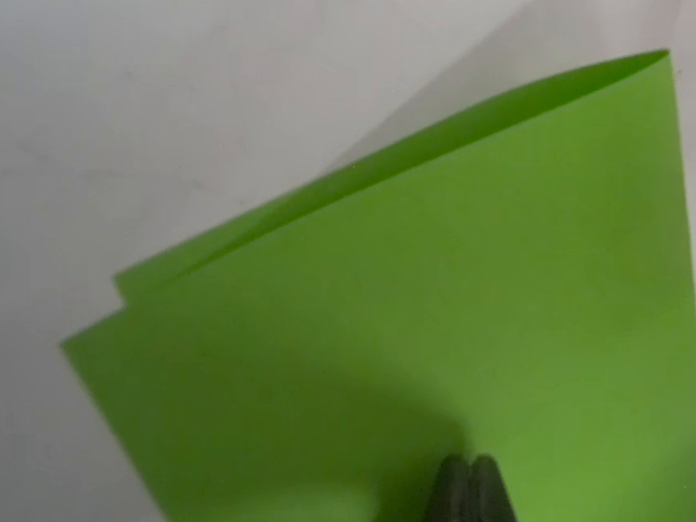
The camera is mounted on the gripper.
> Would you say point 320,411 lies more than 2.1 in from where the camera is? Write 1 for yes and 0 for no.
1
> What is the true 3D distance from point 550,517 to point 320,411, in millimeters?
60 mm
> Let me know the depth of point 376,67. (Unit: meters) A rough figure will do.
0.08 m
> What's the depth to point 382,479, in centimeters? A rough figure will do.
10 cm
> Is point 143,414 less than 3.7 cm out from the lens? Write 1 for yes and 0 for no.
0
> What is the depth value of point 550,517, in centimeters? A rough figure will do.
11 cm
